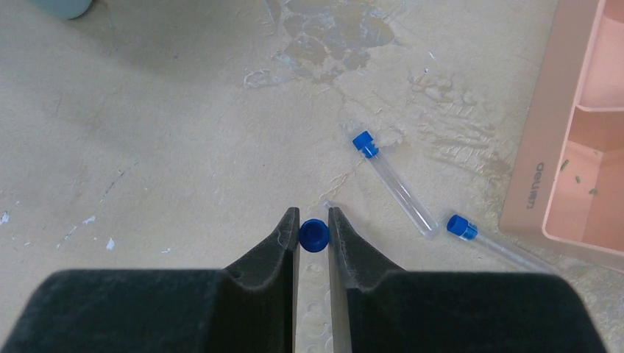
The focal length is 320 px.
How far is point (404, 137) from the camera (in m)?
0.229
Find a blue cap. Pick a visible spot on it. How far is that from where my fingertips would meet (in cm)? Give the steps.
Where the fingertips would meet: pixel (314, 214), depth ≈ 15.0 cm
Blue cap: pixel (315, 231), depth ≈ 13.0 cm
Forward = object depth - fingertip depth = 13.0 - 15.0 = -2.0 cm
Right of the fingertips ≈ 0.1 cm
Down from the fingertips ≈ 0.5 cm
Total distance = sqrt(forward^2 + right^2 + down^2) = sqrt((-2.0)^2 + 0.1^2 + 0.5^2) = 2.1 cm
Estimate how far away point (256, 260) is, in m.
0.086
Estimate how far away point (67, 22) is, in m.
0.225
